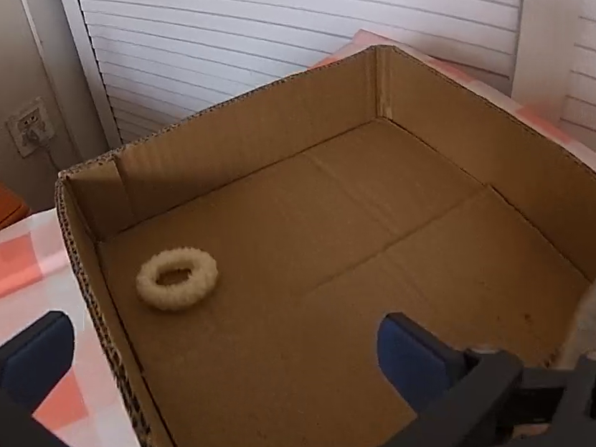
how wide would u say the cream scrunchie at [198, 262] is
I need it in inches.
Just about 1.8 inches.

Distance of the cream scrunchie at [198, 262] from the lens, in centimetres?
Roughly 30.7 centimetres from the viewpoint.

